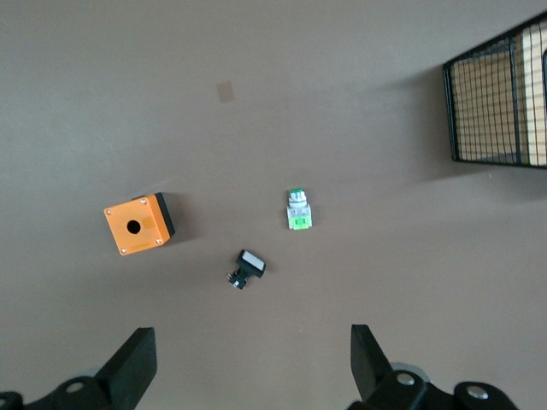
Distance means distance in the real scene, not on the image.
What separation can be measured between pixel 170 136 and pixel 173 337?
1.193 ft

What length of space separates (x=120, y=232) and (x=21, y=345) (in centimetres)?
33.6

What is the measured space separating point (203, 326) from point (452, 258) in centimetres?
46.0

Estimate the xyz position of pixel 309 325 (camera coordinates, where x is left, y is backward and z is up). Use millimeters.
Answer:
(-61, -602, -214)

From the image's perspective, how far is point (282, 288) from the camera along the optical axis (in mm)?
588

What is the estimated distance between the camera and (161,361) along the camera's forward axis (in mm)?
618

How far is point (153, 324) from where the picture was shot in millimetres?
602

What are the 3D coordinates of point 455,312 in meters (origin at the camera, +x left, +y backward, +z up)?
(-0.325, -0.595, -0.188)

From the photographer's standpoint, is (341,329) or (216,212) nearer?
(216,212)

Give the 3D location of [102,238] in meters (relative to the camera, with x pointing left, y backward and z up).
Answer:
(0.300, -0.571, -0.052)

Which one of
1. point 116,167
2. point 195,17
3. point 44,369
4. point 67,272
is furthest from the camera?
point 44,369

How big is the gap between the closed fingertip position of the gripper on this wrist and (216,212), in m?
0.41

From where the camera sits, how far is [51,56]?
514 mm

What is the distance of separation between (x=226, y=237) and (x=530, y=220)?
0.52 m

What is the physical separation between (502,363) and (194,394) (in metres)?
0.58

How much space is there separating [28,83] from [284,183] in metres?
0.44

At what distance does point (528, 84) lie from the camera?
368 millimetres

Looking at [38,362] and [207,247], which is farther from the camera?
[38,362]

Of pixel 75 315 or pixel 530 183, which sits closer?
pixel 530 183

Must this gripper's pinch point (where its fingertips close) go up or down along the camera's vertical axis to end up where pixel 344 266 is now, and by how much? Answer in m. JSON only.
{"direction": "down", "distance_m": 0.038}

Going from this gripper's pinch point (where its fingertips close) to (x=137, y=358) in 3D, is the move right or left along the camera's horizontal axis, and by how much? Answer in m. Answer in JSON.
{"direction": "left", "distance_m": 0.044}

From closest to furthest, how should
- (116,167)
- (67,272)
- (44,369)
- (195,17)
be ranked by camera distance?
(195,17) < (116,167) < (67,272) < (44,369)

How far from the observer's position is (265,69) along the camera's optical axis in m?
0.52

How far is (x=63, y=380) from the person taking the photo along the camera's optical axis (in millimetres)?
625

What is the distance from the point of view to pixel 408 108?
20.77 inches

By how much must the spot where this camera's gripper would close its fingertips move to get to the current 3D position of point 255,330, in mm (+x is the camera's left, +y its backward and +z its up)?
(28, -441, -162)

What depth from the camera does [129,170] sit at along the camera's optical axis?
0.55 metres
